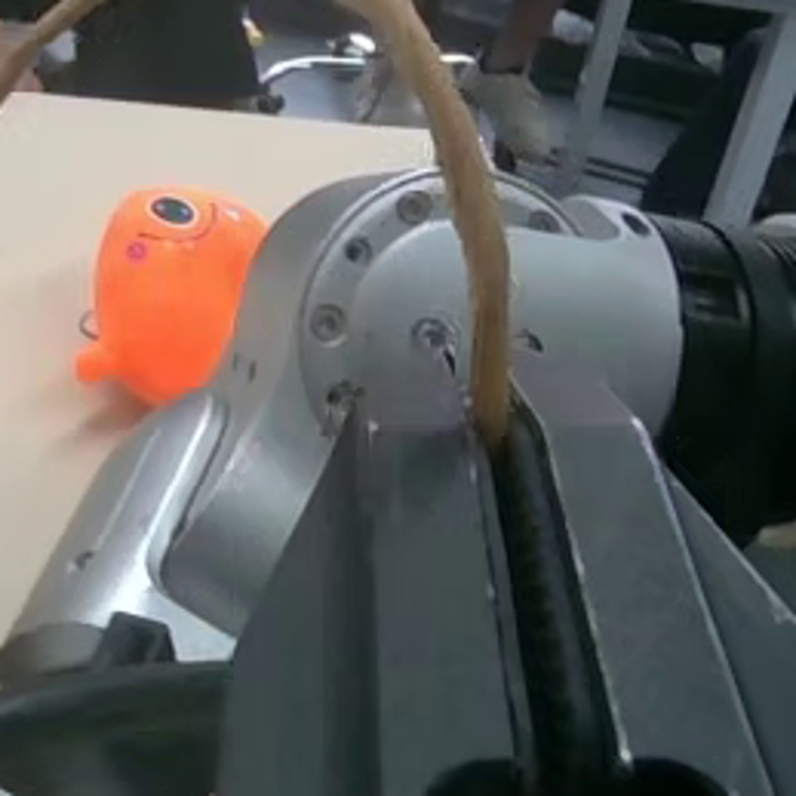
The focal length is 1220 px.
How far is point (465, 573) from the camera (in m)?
0.066
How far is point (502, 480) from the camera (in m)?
0.078
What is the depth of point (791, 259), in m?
0.241
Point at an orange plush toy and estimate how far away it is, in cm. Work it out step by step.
Pixel: (179, 250)
Edge pixels: (133, 391), (198, 192)
Size in the image = sqrt((198 - 133)**2 + (391 - 192)**2) = 209 px
Actual size ~ 8.0 cm
Depth = focal length * actual size / size in the image = 1220 * 8.0 / 209 = 46.7 cm
